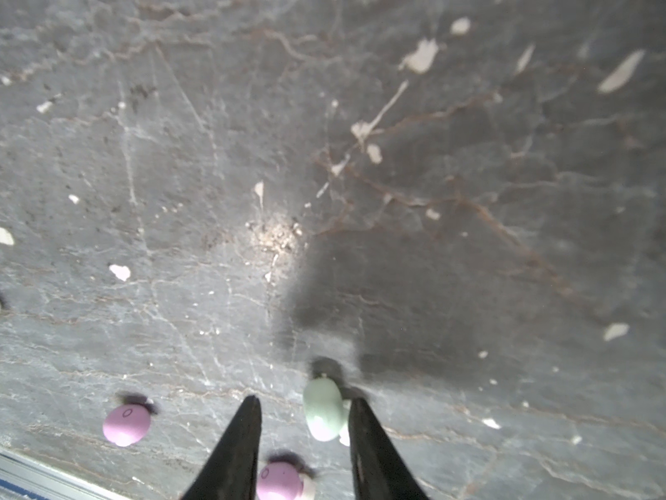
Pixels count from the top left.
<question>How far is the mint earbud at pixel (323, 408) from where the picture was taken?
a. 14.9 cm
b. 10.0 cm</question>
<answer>b</answer>
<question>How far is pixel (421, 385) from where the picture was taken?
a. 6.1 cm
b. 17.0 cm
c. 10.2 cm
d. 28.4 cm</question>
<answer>c</answer>
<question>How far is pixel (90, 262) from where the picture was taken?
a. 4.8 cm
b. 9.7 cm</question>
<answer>b</answer>
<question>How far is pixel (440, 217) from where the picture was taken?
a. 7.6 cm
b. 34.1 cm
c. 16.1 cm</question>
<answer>a</answer>
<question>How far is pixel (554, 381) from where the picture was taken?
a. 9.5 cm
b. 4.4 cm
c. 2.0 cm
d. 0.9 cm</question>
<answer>a</answer>
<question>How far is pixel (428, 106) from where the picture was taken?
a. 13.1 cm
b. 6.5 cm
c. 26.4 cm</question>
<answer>b</answer>
